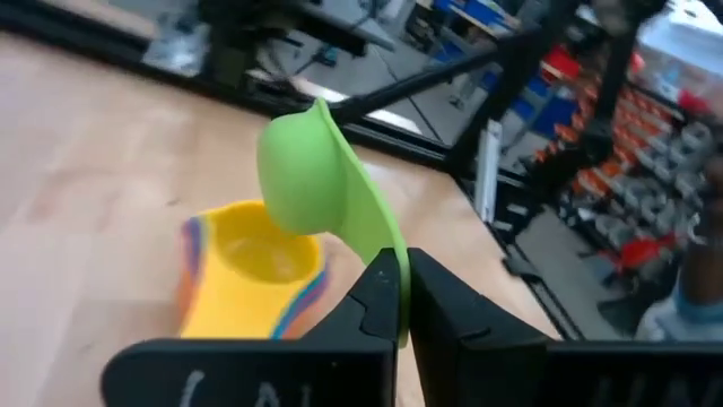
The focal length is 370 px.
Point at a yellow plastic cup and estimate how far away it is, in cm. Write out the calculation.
Position in the image: (244, 244)
Endpoints: (185, 270), (324, 270)
Size in the image = 324 − 185 = 139 px
Physical size ≈ 7.3 cm
Distance = focal length × physical size / size in the image = 370 × 7.3 / 139 = 19.4 cm
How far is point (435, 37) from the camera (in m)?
4.693
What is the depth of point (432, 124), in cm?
359.9
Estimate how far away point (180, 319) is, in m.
0.215
